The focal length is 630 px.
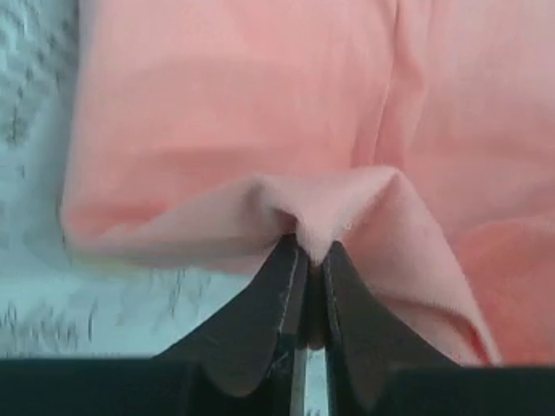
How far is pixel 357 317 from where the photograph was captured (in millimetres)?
95

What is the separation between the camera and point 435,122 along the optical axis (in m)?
0.228

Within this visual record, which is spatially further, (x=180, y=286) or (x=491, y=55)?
(x=491, y=55)

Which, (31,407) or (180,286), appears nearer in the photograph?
(31,407)

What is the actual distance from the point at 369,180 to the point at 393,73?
8.0cm

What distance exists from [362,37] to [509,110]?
7.4 cm

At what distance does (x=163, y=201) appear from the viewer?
189 mm

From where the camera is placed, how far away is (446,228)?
0.242 m

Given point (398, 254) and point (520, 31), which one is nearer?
point (398, 254)

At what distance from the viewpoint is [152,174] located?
18.6 centimetres

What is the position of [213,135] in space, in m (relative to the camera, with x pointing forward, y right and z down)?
(0.191, -0.019, -0.022)

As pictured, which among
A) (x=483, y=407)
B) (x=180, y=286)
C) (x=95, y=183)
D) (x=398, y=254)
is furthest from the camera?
(x=180, y=286)

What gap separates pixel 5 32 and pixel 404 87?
4.95 inches

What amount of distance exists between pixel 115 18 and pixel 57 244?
2.63 inches

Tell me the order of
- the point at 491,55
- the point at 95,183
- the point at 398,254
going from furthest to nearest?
the point at 491,55 → the point at 95,183 → the point at 398,254

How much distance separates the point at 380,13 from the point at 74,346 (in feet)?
0.472

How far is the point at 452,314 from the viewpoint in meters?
0.155

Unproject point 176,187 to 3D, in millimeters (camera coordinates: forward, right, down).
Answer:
(190, -30, -6)

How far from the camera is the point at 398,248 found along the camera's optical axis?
0.157 meters

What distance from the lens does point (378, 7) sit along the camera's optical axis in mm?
204

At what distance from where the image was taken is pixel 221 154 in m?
0.194

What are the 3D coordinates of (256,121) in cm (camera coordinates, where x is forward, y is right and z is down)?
(19.6, -0.6, -2.7)

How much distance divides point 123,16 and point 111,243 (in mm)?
63
